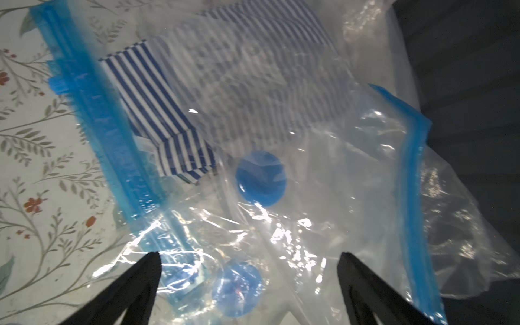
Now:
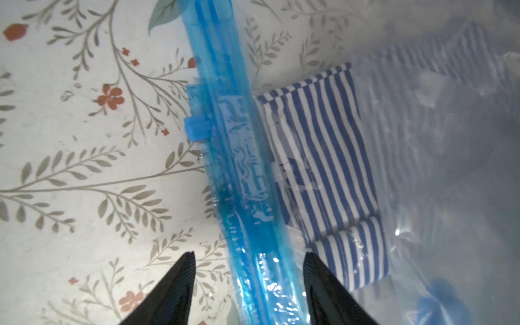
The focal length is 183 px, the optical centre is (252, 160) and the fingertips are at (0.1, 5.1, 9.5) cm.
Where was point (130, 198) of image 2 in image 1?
[22, 137]
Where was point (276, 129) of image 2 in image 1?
[115, 76]
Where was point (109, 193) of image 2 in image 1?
[7, 135]
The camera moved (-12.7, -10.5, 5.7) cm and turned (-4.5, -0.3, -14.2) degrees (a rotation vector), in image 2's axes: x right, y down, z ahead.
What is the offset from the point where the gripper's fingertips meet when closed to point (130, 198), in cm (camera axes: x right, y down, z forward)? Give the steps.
Match in image 1: (22, 137)
Lens distortion: small
Without the rotation = (22, 137) rotated by (4.5, 0.3, 14.2) degrees = (33, 66)
Parallax in y = 66 − 198 = -132 px
Pixels from centre = 66 − 160 = -94 px
Depth = (focal length × move down − pixels from centre × move ahead) / parallax = (183 × (-10.5) − (-94) × 5.7) / (-132) = (-1921.5 − (-535.8)) / (-132) = -1385.7 / (-132) = 10.5 cm
Right of the camera = (x − centre x) × depth / focal length = (130 − 252) × 10.5 / 183 = -7.0 cm
Down from the camera = (y − centre y) × depth / focal length = (198 − 160) × 10.5 / 183 = 2.2 cm
From the fingertips = (right, down, depth) − fingertips = (-7.0, 2.2, 10.5) − (0.1, 5.1, 9.5) = (-7.1, -2.9, 1.0) cm
If I closed now, would that point be between the fingertips? no
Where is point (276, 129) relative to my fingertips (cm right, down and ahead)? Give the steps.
Match in image 1: (115, 76)
Lens distortion: small
Without the rotation = (115, 76) rotated by (4.5, 0.3, 14.2) degrees = (138, 25)
Parallax in x = 138 − 276 = -138 px
Pixels from centre = 138 − 252 = -114 px
Depth = (focal length × move right − pixels from centre × move ahead) / parallax = (183 × (-12.7) − (-114) × 5.7) / (-138) = (-2324.1 − (-649.8)) / (-138) = -1674.3 / (-138) = 12.1 cm
Right of the camera ≈ 1.6 cm
Down from the camera ≈ -1.9 cm
From the fingertips = (right, down, depth) − fingertips = (1.6, -1.9, 12.1) − (0.1, 5.1, 9.5) = (1.5, -7.0, 2.6) cm
If I closed now, would that point be between the fingertips? no
